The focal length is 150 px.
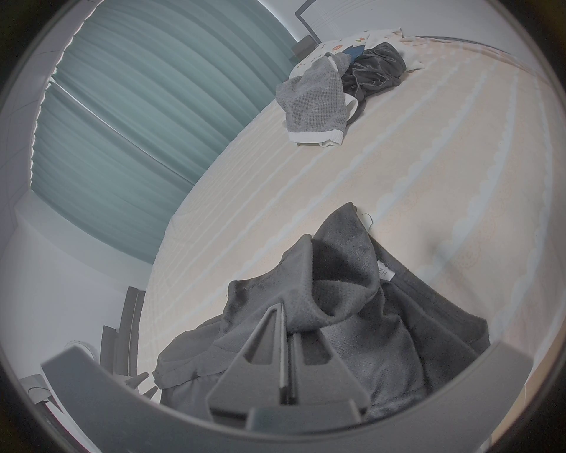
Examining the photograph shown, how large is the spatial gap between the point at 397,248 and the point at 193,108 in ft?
5.392

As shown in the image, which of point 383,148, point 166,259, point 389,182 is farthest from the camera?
point 166,259

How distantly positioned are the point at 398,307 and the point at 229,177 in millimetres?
585

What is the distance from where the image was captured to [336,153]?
23.1cm

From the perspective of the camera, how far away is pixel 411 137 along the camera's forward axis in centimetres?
15.0

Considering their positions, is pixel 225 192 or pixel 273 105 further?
pixel 273 105

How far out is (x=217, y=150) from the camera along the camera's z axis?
4.338ft

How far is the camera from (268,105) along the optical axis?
862 mm

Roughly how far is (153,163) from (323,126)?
1.673 metres

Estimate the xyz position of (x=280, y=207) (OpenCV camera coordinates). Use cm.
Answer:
(-0.4, -3.3, 25.5)

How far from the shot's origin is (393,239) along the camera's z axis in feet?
0.414

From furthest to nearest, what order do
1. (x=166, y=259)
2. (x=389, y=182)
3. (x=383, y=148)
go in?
(x=166, y=259)
(x=383, y=148)
(x=389, y=182)

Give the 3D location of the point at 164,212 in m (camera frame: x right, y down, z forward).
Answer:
(-1.376, -0.167, 1.496)

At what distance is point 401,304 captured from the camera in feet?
0.307

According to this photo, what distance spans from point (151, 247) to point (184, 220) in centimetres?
164.6

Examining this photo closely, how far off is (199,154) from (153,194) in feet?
2.259

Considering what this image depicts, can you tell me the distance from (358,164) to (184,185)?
5.589 feet

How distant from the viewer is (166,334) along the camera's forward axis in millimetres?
338

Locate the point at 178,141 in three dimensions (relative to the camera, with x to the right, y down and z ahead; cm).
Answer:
(-97.1, -79.6, 112.9)

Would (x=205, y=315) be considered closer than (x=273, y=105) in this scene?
Yes

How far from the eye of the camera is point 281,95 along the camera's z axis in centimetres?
27.2

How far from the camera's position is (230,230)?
333 mm
